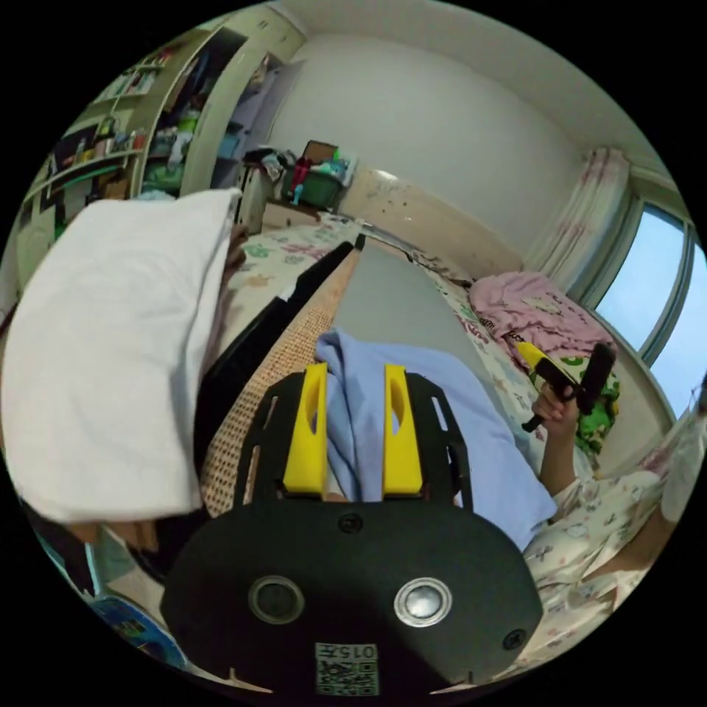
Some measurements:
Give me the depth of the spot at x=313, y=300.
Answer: about 471mm
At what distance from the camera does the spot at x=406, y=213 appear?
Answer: about 1797mm
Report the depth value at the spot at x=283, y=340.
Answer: about 342mm
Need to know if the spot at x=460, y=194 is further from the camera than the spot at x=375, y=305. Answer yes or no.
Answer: yes
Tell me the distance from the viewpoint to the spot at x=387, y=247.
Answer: about 1519mm
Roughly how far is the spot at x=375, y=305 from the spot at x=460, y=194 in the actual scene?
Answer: about 2162mm
